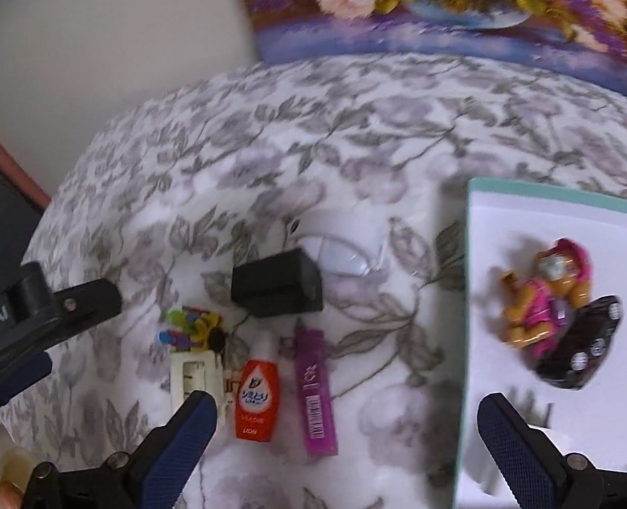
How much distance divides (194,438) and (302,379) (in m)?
0.105

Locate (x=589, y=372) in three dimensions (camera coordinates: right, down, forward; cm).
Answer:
(15.1, 5.9, 11.4)

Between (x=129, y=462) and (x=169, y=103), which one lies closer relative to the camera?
(x=129, y=462)

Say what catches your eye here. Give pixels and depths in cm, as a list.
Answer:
- black car [580, 345]: 11.9 cm
- purple lighter [315, 404]: 17.1 cm
- multicoloured block toy [191, 332]: 19.7 cm
- teal-rimmed white tray [492, 369]: 15.7 cm
- cream clip [196, 376]: 18.7 cm
- red bottle [257, 399]: 17.5 cm

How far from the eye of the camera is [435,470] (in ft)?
0.456

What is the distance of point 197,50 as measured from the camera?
48.9 cm

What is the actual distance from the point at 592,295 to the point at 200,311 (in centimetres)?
28.1

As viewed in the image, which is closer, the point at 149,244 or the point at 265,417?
the point at 265,417

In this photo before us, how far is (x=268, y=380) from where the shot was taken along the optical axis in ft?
0.597

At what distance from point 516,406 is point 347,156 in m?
0.241

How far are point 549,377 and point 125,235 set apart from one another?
41.0 centimetres

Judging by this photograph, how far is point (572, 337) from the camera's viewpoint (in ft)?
0.412

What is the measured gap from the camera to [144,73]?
537 millimetres

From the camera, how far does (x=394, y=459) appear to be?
0.150 meters

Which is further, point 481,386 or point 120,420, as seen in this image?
point 120,420

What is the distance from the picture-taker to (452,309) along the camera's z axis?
18.6 centimetres

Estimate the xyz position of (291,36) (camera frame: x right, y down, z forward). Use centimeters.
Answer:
(-4.2, -33.6, 39.7)

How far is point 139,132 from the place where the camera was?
483 millimetres
